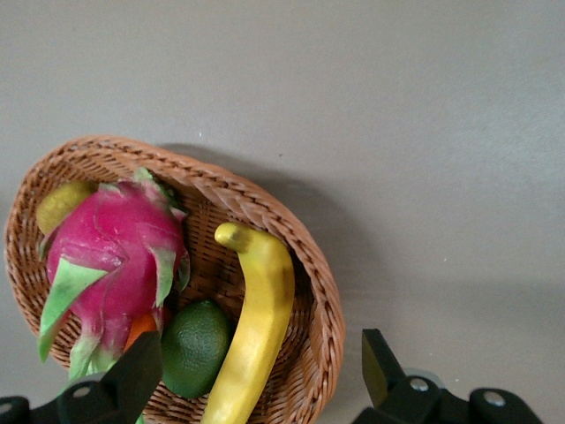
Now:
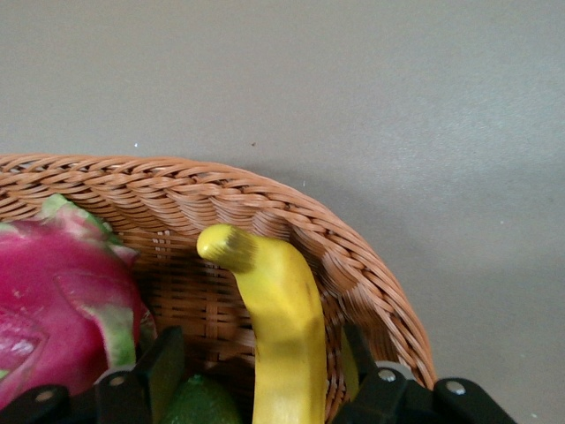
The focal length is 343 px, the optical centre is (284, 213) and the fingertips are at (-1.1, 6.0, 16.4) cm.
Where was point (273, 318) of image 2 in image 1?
[256, 283]
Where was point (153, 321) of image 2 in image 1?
[189, 258]
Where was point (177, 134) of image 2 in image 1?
[229, 134]
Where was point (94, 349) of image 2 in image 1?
[151, 271]
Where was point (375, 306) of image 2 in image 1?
[316, 295]
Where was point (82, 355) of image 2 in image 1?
[144, 273]
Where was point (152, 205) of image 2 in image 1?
[200, 189]
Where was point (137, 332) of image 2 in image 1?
[176, 265]
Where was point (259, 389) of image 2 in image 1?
[241, 321]
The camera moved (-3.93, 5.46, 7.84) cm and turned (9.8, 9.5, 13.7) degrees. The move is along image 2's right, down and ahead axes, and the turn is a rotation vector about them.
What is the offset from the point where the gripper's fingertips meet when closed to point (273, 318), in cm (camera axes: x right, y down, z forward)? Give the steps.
In image 1: (256, 283)
Lens distortion: small
Corrected for the turn = (256, 283) rotated by (-9.8, -9.5, -13.7) degrees = (221, 361)
Shift in x = 221 - 273 = -52 px
Pixels from centre = 221 - 284 = -63 px
Depth = (focal length × move right - pixels from centre × move ahead) / shift = (343 × (-3.93) - (-63) × 7.84) / (-52) = (-1347.99 - (-493.92)) / (-52) = -854.07 / (-52) = 16.4 cm
Right of the camera = (x - centre x) × depth / focal length = (273 - 284) × 16.4 / 343 = -0.5 cm
Down from the camera = (y - centre y) × depth / focal length = (318 - 213) × 16.4 / 343 = 5.0 cm
From the fingertips = (right, down, depth) - fingertips = (-0.5, 5.0, 16.4) - (-1.1, 6.0, 16.4) = (0.6, -1.0, 0.0) cm
Between the fingers? yes
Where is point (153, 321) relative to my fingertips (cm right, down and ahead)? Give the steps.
In image 1: (189, 258)
Lens distortion: small
Corrected for the turn = (189, 258) rotated by (-9.8, -9.5, -13.7) degrees = (141, 355)
Shift in y = 355 - 321 = 34 px
Pixels from centre = 355 - 213 = 142 px
Depth = (focal length × move down - pixels from centre × move ahead) / shift = (343 × 5.46 - 142 × 7.84) / 34 = (1872.78 - 1113.28) / 34 = 759.5 / 34 = 22.3 cm
Right of the camera ≈ -8.7 cm
Down from the camera ≈ 7.1 cm
From the fingertips = (right, down, depth) - fingertips = (-8.7, 7.1, 22.3) - (-1.1, 6.0, 16.4) = (-7.6, 1.1, 5.9) cm
Between the fingers? no
